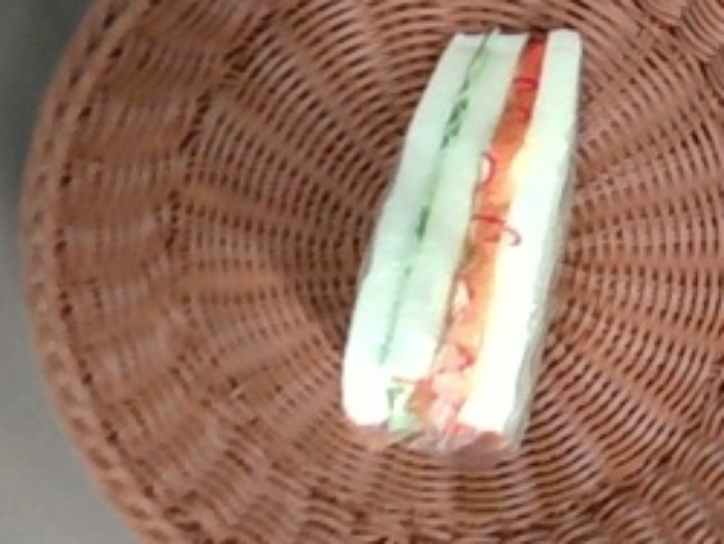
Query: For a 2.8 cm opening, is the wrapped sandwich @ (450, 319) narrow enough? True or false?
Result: False
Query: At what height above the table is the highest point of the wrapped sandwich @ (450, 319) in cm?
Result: 12.9
